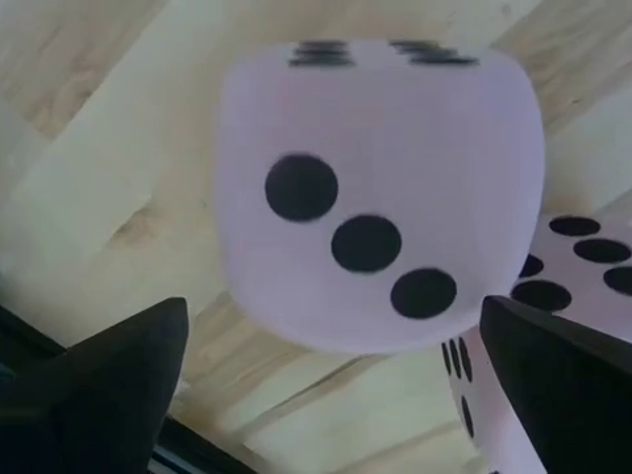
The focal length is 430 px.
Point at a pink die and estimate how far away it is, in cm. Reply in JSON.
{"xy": [379, 173], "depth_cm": 9.5}
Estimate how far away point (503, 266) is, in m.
0.108
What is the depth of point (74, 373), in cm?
6.5
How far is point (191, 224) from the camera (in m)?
0.192
